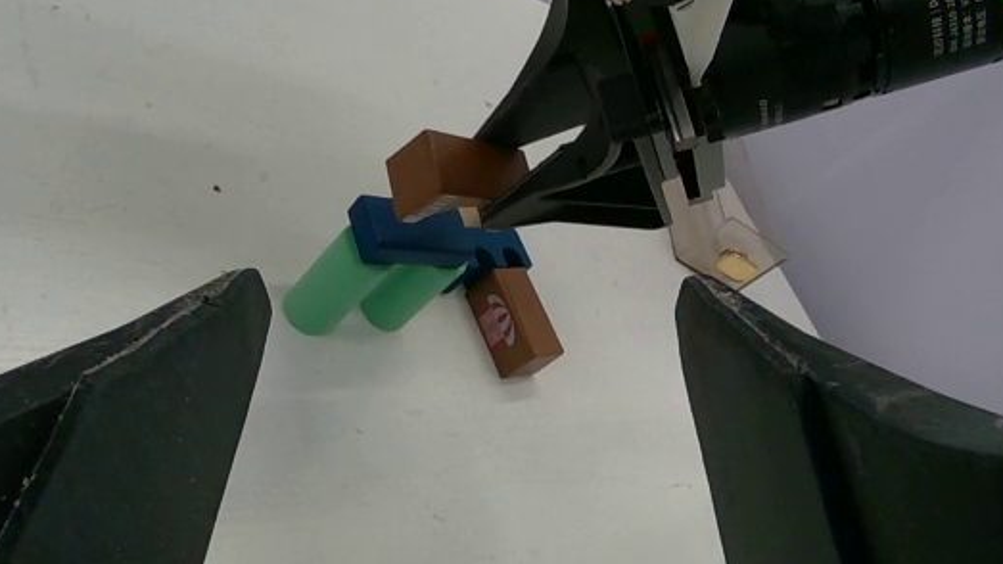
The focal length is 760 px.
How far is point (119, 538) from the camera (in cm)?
9.4
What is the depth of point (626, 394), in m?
0.514
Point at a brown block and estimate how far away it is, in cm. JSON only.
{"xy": [503, 302], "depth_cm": 44.7}
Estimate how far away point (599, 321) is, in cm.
54.5
